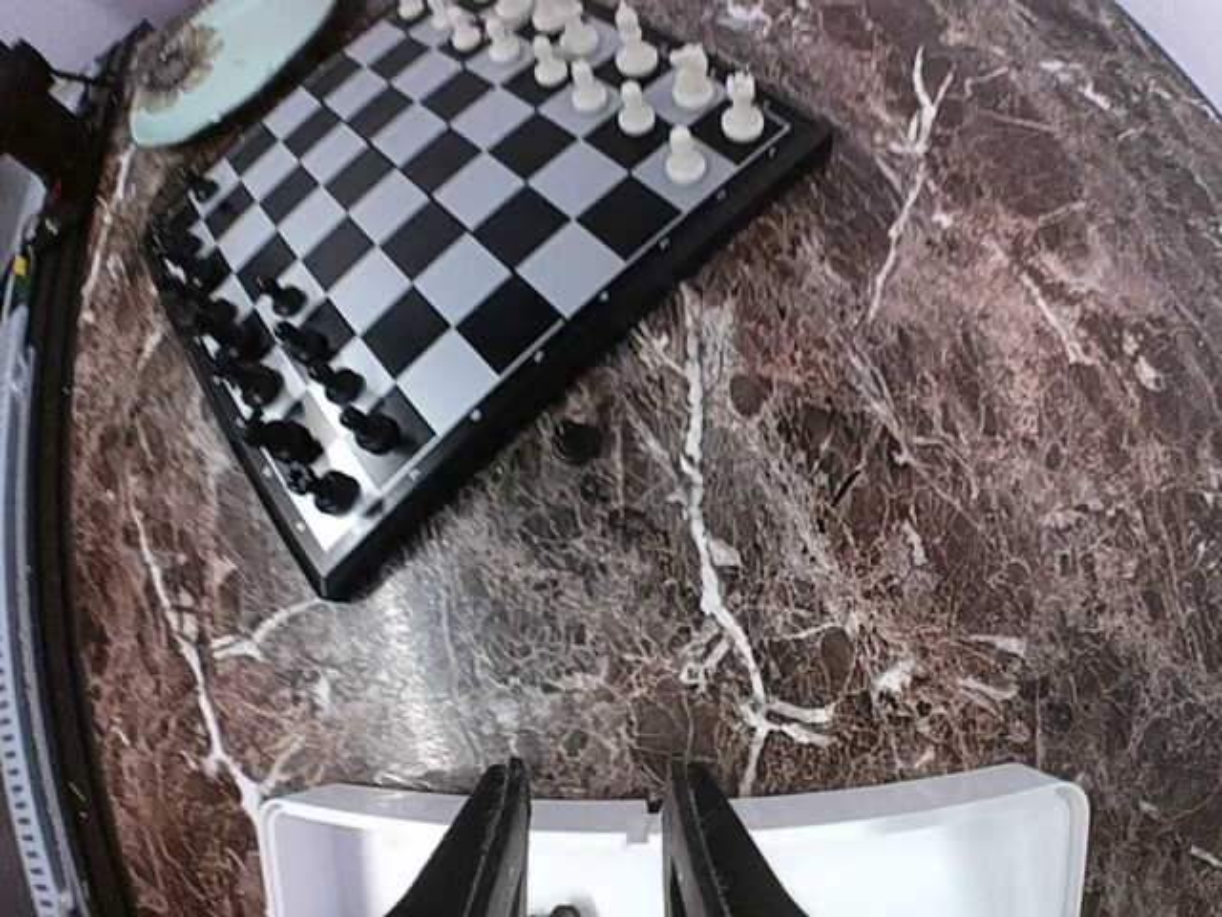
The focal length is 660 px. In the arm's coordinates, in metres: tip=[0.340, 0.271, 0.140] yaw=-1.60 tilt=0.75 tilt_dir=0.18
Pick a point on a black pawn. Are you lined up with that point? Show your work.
Black pawn: pixel (375, 430)
Where the gripper would land if lowered vertically: (666, 714)
Gap right in the picture ≈ -0.106 m
Gap up in the picture ≈ 0.103 m
Picture right, in the arm's axes = (cos(yaw), sin(yaw)) = (cos(-1.60), sin(-1.60)) = (-0.029, -1.000)
Picture up, in the arm's axes = (-sin(yaw), cos(yaw)) = (1.000, -0.029)
Move = gap right × picture right + gap up × picture up = -0.106 × (-0.029, -1.000) + 0.103 × (1.000, -0.029) = (0.106, 0.103) m
Target = tip + move = (0.340, 0.271) + (0.106, 0.103) = (0.446, 0.374) m
Length of the move = √(0.106² + 0.103²) = 0.148 m
Lined up (within 0.02 m)? 0.148 ≥ 0.02, so no
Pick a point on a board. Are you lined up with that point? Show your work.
Board: pixel (478, 234)
Where the gripper would land if lowered vertically: (666, 714)
Gap right in the picture ≈ -0.071 m
Gap up in the picture ≈ 0.188 m
Picture right, in the arm's axes = (cos(yaw), sin(yaw)) = (cos(-1.60), sin(-1.60)) = (-0.029, -1.000)
Picture up, in the arm's axes = (-sin(yaw), cos(yaw)) = (1.000, -0.029)
Move = gap right × picture right + gap up × picture up = -0.071 × (-0.029, -1.000) + 0.188 × (1.000, -0.029) = (0.190, 0.066) m
Target = tip + move = (0.340, 0.271) + (0.190, 0.066) = (0.530, 0.337) m
Length of the move = √(0.190² + 0.066²) = 0.201 m
Lined up (within 0.02 m)? 0.201 ≥ 0.02, so no
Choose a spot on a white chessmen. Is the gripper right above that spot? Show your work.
White chessmen: pixel (684, 163)
Where the gripper would land if lowered vertically: (666, 714)
Gap right in the picture ≈ 0.017 m
Gap up in the picture ≈ 0.205 m
Picture right, in the arm's axes = (cos(yaw), sin(yaw)) = (cos(-1.60), sin(-1.60)) = (-0.029, -1.000)
Picture up, in the arm's axes = (-sin(yaw), cos(yaw)) = (1.000, -0.029)
Move = gap right × picture right + gap up × picture up = 0.017 × (-0.029, -1.000) + 0.205 × (1.000, -0.029) = (0.205, -0.023) m
Target = tip + move = (0.340, 0.271) + (0.205, -0.023) = (0.545, 0.248) m
Length of the move = √(0.205² + (-0.023)²) = 0.206 m
Lined up (within 0.02 m)? 0.206 ≥ 0.02, so no
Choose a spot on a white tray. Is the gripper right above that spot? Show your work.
White tray: pixel (986, 841)
Where the gripper would land if lowered vertically: (666, 714)
Gap right in the picture ≈ 0.113 m
Gap up in the picture ≈ -0.054 m
Picture right, in the arm's axes = (cos(yaw), sin(yaw)) = (cos(-1.60), sin(-1.60)) = (-0.029, -1.000)
Picture up, in the arm's axes = (-sin(yaw), cos(yaw)) = (1.000, -0.029)
Move = gap right × picture right + gap up × picture up = 0.113 × (-0.029, -1.000) + (-0.054) × (1.000, -0.029) = (-0.057, -0.111) m
Target = tip + move = (0.340, 0.271) + (-0.057, -0.111) = (0.283, 0.160) m
Length of the move = √((-0.057)² + (-0.111)²) = 0.125 m
Lined up (within 0.02 m)? 0.125 ≥ 0.02, so no
